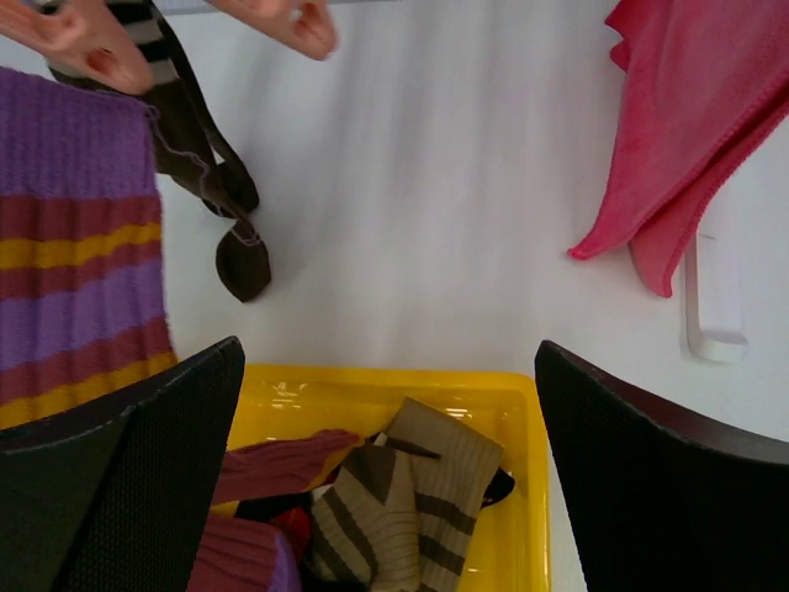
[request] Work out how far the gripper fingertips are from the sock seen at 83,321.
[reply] Straight-line range from the fingertips to the sock seen at 83,321: 92 millimetres.
